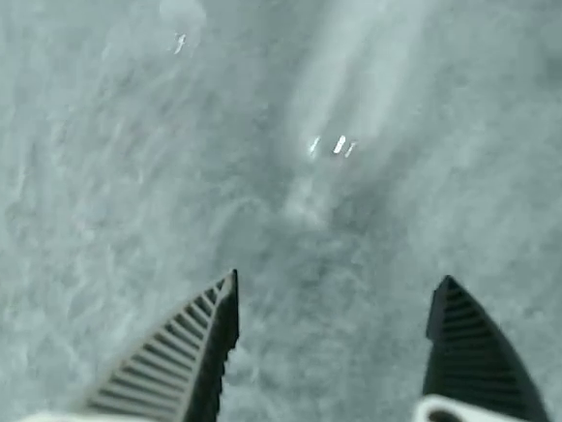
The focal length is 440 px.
Operator: So how far away from us is the point at (296, 140) in this picture? In cm, please.
Robot: ~16.3cm
Operator: Out of the point at (305, 213) and the point at (220, 345), which one is the farther away?
Robot: The point at (305, 213)
Operator: dist the point at (296, 140) to the point at (315, 236)? In cm, please.
Robot: ~3.6cm
Operator: Estimate how far from the lens the point at (46, 233) is. In cm, please.
Robot: ~17.0cm
Operator: Need depth of the point at (204, 218) from the camera. In cm, please.
Robot: ~16.5cm
Operator: Let me know the depth of the point at (34, 151). In cm, please.
Robot: ~17.2cm
Operator: So is the point at (315, 236) further from the camera than 8cm, would you say? (Y/N)
Robot: Y
